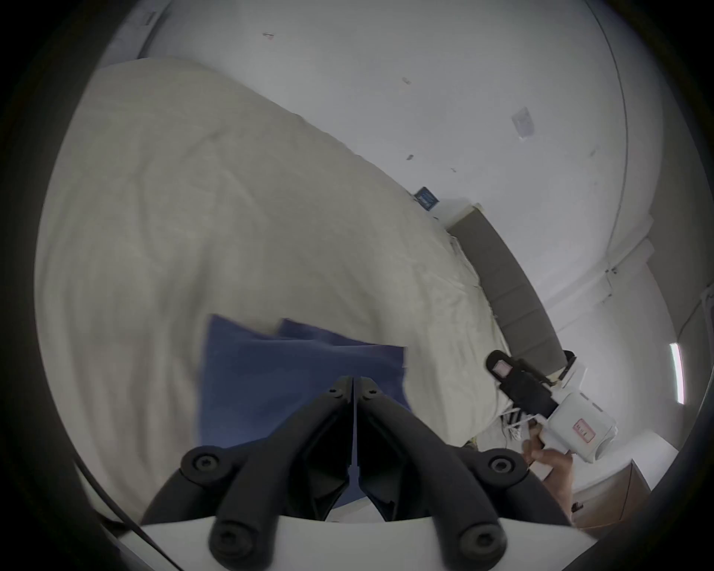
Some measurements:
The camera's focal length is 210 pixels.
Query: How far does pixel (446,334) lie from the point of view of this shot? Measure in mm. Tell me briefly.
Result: About 495 millimeters.
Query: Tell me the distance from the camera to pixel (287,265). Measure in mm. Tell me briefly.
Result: About 255 millimeters from the camera.
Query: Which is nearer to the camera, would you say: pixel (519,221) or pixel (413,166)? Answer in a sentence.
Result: Pretty sure it's pixel (413,166).
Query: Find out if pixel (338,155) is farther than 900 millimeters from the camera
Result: no
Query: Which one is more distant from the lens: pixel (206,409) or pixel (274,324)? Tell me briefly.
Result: Pixel (274,324), by depth.
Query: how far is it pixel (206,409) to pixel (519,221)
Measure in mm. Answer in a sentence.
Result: The distance is about 2227 millimeters.
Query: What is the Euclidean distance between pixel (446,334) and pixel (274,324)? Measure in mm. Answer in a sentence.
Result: I'd say 433 millimeters.
